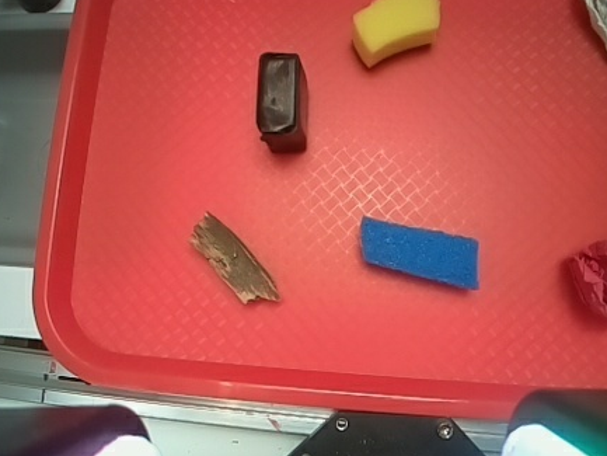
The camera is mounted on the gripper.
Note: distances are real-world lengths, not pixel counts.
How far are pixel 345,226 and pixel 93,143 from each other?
17.8 centimetres
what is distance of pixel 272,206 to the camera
30.1 centimetres
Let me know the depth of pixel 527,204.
29.3 centimetres
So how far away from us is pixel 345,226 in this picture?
29.7 centimetres
